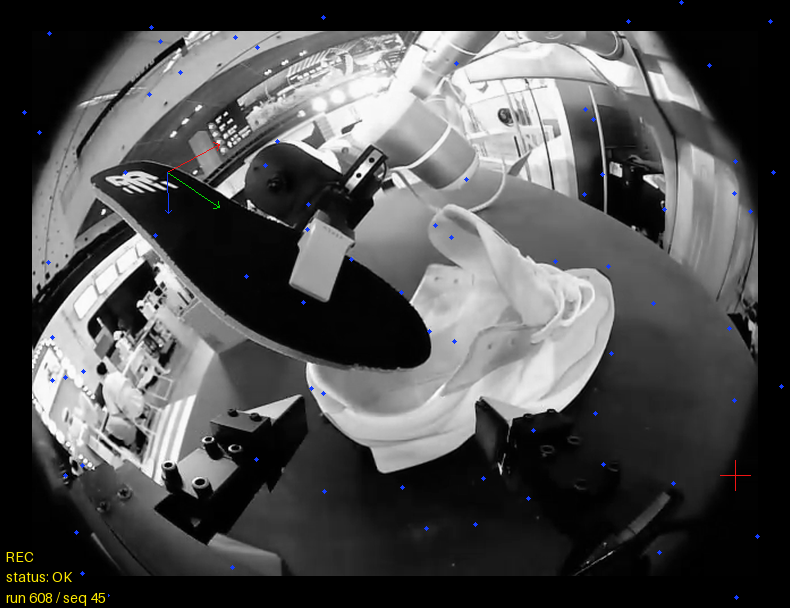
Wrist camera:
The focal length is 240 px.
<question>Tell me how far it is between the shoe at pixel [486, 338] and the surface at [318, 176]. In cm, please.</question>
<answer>about 17.0cm</answer>
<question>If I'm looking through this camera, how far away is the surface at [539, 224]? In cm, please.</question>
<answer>about 36.6cm</answer>
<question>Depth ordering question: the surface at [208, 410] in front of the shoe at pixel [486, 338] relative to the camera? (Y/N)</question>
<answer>N</answer>
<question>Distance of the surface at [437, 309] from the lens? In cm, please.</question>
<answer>about 18.9cm</answer>
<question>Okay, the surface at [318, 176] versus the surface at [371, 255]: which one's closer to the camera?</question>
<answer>the surface at [318, 176]</answer>
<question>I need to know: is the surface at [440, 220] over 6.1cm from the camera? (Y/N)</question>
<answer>Y</answer>
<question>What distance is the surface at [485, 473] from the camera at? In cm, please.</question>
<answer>about 15.0cm</answer>
